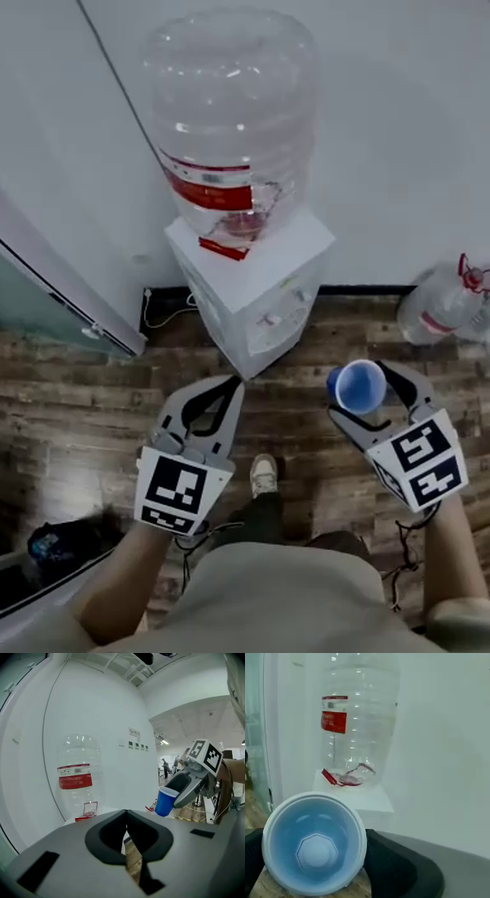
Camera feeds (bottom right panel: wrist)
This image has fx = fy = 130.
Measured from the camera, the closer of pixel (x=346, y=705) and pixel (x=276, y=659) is pixel (x=346, y=705).
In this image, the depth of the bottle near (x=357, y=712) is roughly 321 millimeters.
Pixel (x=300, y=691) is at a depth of 643 millimeters.
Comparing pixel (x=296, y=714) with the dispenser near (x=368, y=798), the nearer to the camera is the dispenser near (x=368, y=798).
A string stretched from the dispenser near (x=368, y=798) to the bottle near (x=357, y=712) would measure 307 millimeters.
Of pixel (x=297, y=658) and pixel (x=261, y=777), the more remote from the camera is pixel (x=261, y=777).
